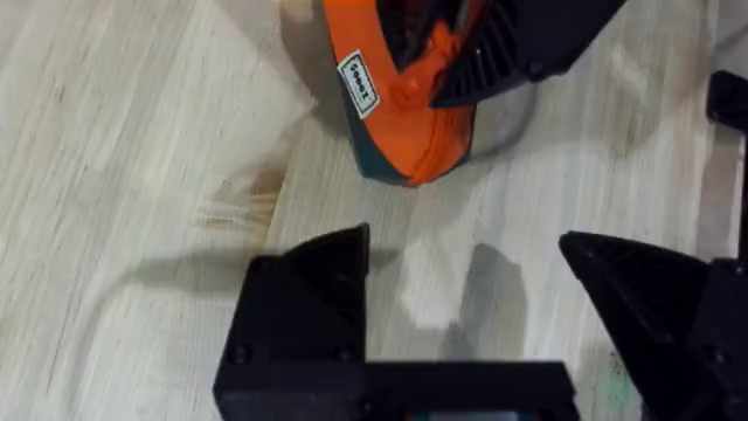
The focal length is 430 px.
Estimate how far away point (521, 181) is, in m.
0.317
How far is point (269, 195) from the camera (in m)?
0.282
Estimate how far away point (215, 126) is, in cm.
28.4
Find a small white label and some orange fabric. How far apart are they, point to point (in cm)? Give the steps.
Small white label: at (352, 68), depth ≈ 26.4 cm
Orange fabric: at (418, 133), depth ≈ 24.2 cm
Offset in the image plane ≈ 5.9 cm
Depth offset = 26.4 − 24.2 = 2.2 cm
Distance = √(offset in the image plane² + depth offset²) = √(5.9² + 2.2²) = 6.3 cm
